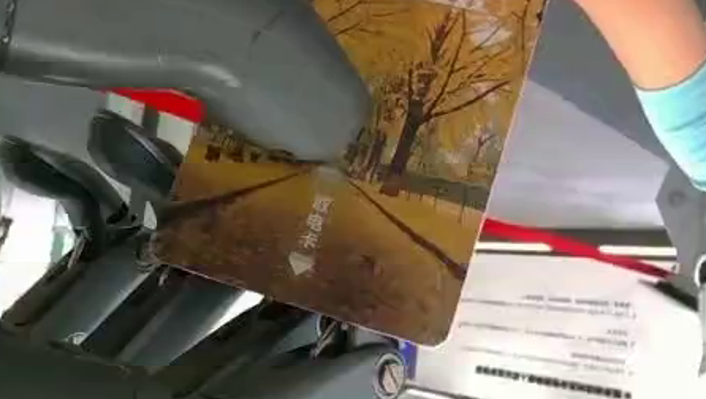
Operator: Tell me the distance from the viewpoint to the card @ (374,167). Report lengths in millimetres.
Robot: Roughly 124 millimeters.
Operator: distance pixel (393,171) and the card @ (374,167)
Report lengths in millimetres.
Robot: About 4 millimeters apart.
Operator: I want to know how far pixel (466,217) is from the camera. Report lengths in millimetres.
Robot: Around 122 millimeters.
